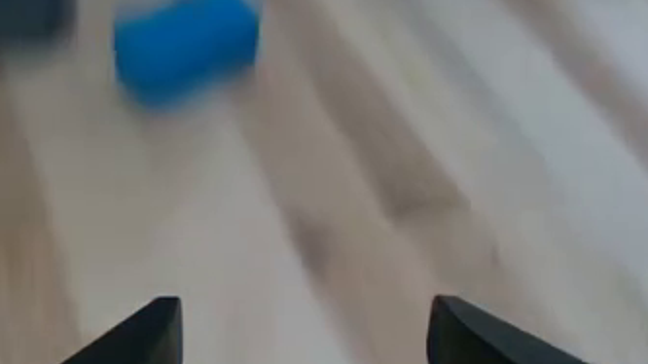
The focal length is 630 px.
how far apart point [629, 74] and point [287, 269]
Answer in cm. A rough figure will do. 21 cm
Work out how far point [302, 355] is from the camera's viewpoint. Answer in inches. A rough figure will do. 9 in
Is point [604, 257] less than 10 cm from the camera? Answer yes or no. no
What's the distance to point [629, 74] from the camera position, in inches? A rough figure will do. 13 in
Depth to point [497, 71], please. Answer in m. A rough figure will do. 0.32 m
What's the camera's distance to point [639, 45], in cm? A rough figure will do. 36 cm
